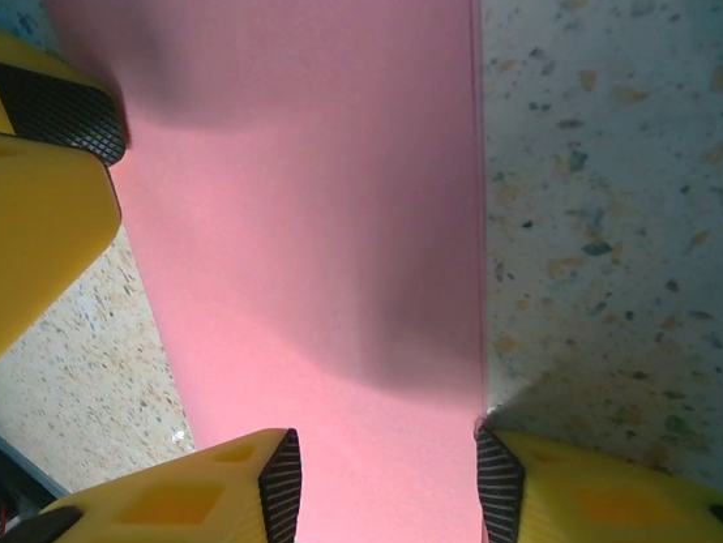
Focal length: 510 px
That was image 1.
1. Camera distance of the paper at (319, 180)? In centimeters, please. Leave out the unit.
8.6
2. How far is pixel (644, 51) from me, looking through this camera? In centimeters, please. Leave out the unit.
5.2
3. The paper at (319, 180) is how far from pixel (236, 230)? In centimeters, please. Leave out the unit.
2.7
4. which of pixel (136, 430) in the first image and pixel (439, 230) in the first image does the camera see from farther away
pixel (136, 430) in the first image
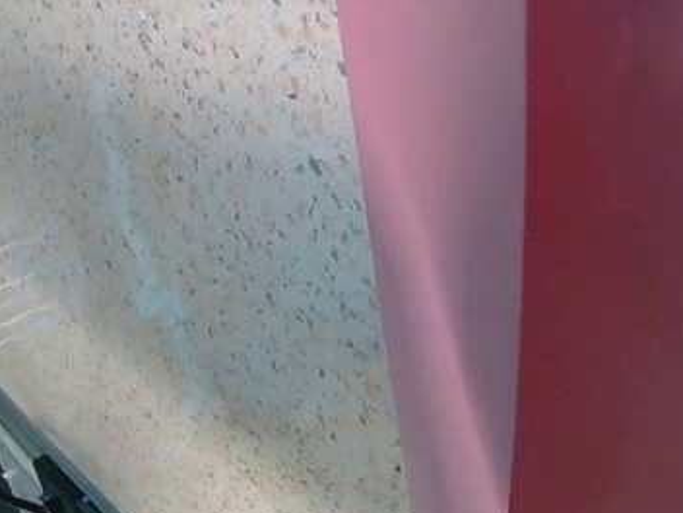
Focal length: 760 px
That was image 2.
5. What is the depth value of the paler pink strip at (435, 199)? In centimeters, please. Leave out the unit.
14.6
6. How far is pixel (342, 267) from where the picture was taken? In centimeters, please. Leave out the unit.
17.9
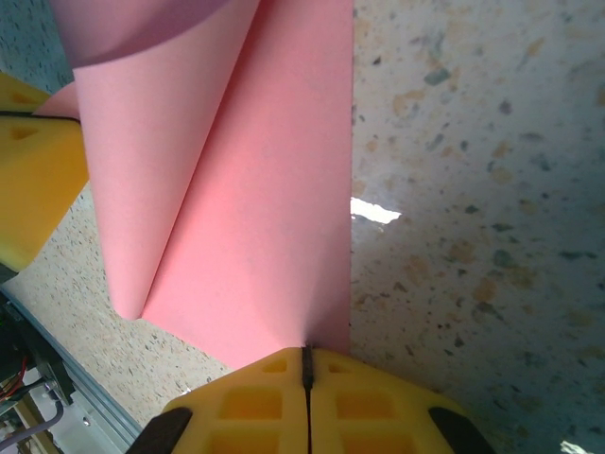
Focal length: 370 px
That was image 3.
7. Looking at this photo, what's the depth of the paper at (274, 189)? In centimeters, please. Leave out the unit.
7.7
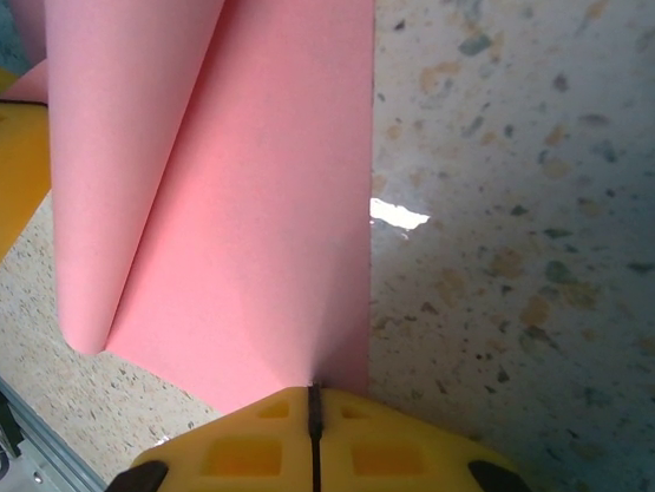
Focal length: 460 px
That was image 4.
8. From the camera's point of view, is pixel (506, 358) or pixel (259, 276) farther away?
pixel (259, 276)
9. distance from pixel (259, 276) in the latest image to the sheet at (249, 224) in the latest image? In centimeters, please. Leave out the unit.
1.1
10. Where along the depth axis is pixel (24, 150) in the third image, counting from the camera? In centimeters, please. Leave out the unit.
8.5
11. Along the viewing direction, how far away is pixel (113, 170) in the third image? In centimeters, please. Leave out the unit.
8.5
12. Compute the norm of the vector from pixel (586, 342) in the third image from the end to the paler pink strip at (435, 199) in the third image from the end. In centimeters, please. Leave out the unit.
3.9
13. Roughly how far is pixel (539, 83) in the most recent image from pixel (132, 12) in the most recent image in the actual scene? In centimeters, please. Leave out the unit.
5.3
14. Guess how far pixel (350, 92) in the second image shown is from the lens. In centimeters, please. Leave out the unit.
15.3
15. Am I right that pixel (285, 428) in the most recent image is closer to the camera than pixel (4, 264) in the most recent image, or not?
Yes.
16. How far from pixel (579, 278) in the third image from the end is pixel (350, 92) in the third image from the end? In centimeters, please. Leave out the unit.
5.9
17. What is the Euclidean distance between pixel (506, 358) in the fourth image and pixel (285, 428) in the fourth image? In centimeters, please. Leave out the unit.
3.5
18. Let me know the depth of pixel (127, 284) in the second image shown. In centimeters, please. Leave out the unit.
29.3
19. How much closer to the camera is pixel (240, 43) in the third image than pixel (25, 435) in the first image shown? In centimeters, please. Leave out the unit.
25.1
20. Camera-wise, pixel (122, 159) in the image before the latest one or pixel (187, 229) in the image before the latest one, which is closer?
pixel (122, 159) in the image before the latest one
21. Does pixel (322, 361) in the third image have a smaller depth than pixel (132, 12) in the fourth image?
No.
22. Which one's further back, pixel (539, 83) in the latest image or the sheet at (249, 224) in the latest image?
sheet at (249, 224) in the latest image
